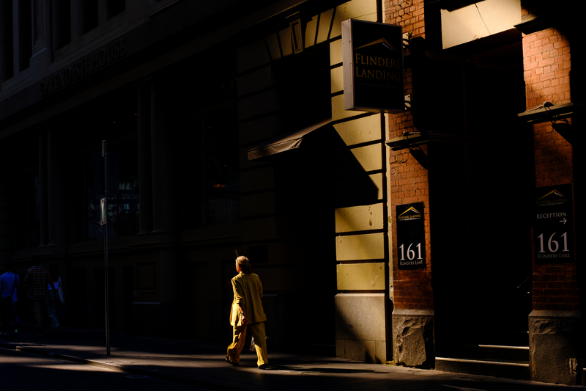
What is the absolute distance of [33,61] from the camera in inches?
970

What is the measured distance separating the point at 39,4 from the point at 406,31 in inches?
661

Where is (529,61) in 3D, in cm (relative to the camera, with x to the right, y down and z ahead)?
(319, -179, 984)

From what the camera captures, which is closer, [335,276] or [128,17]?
[335,276]

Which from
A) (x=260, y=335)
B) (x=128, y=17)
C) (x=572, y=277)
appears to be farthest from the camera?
(x=128, y=17)

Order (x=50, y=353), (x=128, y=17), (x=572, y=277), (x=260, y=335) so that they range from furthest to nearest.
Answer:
(x=128, y=17) → (x=50, y=353) → (x=260, y=335) → (x=572, y=277)

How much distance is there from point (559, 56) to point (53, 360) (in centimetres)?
992

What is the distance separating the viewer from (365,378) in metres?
10.0

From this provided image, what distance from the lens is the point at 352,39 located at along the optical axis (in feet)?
36.2

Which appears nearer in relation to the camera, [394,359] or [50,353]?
[394,359]

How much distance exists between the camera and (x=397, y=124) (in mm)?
11727

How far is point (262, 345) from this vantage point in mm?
11297

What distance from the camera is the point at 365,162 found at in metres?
12.4

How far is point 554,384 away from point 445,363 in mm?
1879

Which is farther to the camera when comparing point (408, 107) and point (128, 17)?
point (128, 17)

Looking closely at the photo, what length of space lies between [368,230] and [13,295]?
10.9 meters

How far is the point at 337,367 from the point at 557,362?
139 inches

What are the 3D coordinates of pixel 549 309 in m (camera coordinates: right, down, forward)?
(3.29, 1.47, 9.41)

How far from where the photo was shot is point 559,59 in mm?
9469

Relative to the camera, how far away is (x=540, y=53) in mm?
9703

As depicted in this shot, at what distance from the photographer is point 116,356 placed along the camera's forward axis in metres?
13.4

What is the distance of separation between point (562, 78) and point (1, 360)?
34.3 ft

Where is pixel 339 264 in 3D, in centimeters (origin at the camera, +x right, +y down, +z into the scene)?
(82, 122, 1295)
